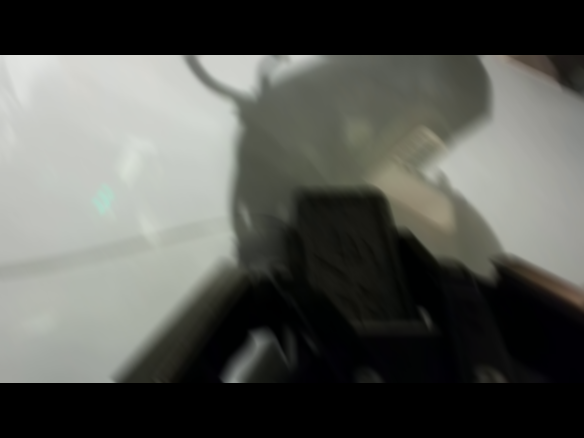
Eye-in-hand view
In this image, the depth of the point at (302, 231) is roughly 15.8 centimetres.
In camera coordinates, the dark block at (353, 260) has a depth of 15.1 centimetres.
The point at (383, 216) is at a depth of 16.5 centimetres.
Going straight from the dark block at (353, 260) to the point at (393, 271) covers 1.8 centimetres.
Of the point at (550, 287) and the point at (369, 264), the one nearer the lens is the point at (550, 287).
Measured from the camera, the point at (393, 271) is 15.0 centimetres away.
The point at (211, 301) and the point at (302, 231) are 6.5 centimetres apart.
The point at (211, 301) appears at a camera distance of 10.3 centimetres.
